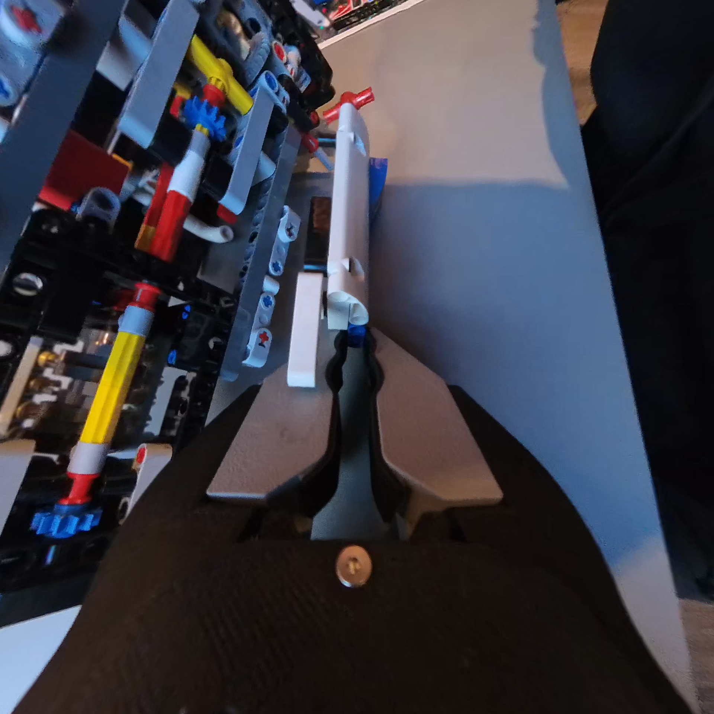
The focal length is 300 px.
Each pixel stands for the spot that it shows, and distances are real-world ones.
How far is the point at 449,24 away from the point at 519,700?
0.328 m

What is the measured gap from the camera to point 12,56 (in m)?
0.069

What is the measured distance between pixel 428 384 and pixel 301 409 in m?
0.041

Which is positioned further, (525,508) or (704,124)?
(704,124)

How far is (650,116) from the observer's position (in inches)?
5.72

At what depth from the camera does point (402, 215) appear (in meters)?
0.173

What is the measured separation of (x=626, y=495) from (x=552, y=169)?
0.183 meters

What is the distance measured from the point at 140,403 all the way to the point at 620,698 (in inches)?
4.94

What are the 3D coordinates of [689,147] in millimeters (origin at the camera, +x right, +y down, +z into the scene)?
(146, -92, 132)

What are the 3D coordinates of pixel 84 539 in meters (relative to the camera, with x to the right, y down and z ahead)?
(-0.073, 0.049, 0.081)

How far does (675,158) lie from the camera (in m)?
0.136

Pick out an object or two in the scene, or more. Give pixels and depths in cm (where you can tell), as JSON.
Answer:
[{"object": "table", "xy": [483, 270], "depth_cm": 16.5}, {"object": "chassis", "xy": [127, 239]}, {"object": "white panel", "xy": [347, 200], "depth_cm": 11.2}, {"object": "blue pin", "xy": [355, 334], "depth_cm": 12.5}]

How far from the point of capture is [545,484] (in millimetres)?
66

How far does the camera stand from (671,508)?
224 mm

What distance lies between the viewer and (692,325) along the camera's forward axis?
14.1 centimetres

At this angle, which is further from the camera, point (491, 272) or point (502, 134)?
point (502, 134)

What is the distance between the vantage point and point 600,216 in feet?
0.584

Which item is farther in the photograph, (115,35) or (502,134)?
(502,134)
